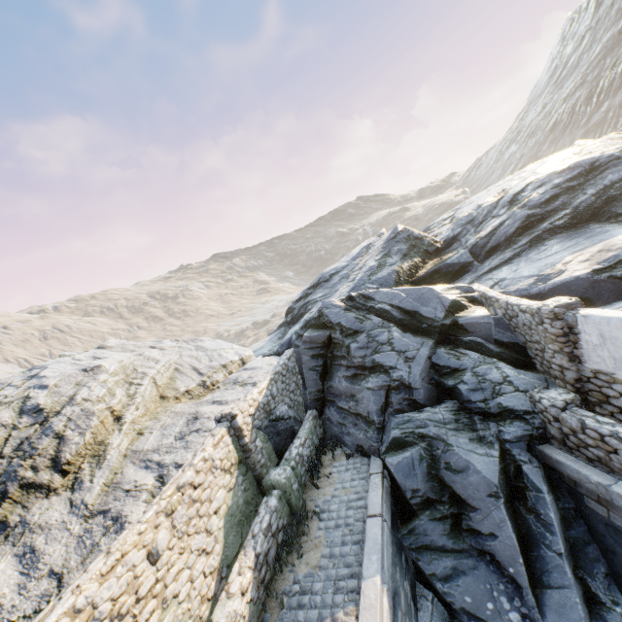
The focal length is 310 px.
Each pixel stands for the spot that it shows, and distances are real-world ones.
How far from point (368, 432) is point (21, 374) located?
674 inches

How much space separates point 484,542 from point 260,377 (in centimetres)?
927

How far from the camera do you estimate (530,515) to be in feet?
23.5

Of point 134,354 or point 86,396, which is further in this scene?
point 134,354

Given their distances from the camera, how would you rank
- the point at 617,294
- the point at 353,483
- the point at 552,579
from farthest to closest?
the point at 617,294
the point at 353,483
the point at 552,579

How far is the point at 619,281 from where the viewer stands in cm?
954

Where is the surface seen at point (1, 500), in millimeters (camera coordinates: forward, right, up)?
(8609, -8569, -5233)

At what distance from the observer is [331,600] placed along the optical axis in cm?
598

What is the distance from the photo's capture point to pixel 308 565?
6891 mm

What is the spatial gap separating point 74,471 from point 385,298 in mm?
11512

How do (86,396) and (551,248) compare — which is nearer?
(86,396)

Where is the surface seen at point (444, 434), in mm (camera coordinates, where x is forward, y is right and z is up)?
(7945, 3414, -3166)

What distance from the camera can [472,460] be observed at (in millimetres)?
7488

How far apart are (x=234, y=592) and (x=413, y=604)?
4378 millimetres

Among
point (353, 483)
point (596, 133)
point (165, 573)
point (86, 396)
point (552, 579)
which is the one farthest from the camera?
point (596, 133)

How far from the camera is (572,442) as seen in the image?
22.8ft

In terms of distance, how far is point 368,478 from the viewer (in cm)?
878

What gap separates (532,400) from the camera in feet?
26.0

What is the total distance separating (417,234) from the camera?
18.0 meters

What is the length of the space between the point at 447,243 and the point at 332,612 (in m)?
18.1

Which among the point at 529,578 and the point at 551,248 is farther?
the point at 551,248

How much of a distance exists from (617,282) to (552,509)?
7195mm

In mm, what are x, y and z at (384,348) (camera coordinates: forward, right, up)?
(9930, 2343, -1195)
